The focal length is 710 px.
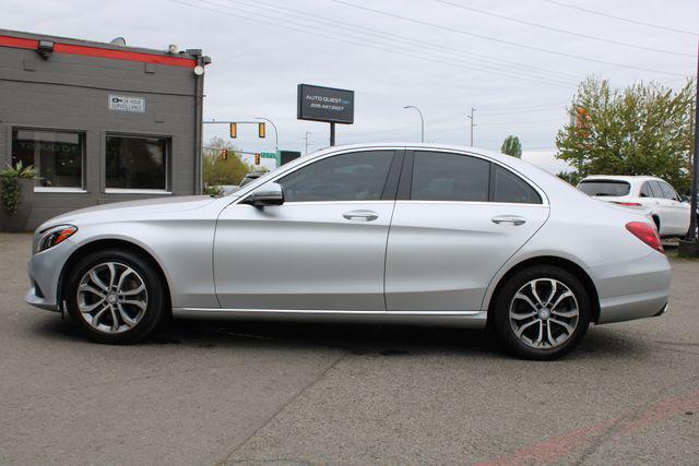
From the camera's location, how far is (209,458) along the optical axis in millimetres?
3326

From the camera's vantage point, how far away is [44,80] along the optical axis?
1641 cm

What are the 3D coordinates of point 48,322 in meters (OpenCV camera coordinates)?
(-2.58, 0.77, 6.09)

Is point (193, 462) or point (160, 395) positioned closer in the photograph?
point (193, 462)

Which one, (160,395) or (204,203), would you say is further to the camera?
(204,203)

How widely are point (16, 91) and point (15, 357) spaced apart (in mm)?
13013

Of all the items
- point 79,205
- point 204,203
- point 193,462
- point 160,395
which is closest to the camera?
point 193,462

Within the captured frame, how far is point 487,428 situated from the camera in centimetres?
380

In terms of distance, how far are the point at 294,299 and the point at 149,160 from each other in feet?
45.8

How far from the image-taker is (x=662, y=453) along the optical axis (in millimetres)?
3496

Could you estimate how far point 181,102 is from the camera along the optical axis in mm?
18094

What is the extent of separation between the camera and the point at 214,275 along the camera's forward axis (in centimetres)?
520

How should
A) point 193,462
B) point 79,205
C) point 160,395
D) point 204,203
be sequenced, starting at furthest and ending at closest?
point 79,205 → point 204,203 → point 160,395 → point 193,462

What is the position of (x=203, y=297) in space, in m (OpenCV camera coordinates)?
(-1.07, 0.47, 5.23)

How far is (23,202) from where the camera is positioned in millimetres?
15633

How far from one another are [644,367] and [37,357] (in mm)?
4335

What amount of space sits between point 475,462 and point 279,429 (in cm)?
103

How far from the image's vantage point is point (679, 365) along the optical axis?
17.1 feet

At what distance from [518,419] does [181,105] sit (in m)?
15.7

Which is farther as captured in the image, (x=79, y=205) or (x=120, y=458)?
(x=79, y=205)

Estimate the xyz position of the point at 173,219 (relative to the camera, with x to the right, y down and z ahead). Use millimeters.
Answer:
(-1305, -97, 5262)

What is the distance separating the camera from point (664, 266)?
5.34m

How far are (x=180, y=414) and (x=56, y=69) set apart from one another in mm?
14715
